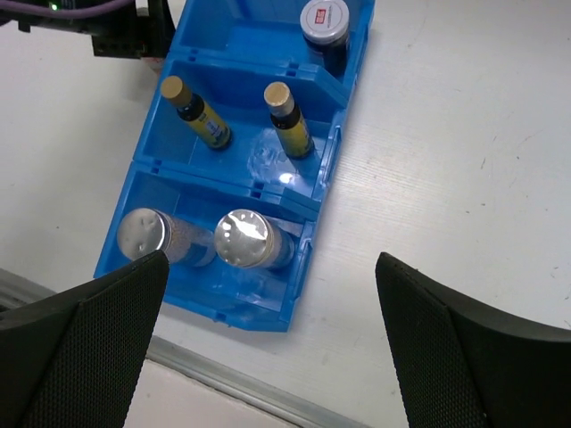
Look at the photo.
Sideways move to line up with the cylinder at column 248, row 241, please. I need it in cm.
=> 3.1 left
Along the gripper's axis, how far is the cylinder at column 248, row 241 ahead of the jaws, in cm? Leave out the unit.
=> 11.8
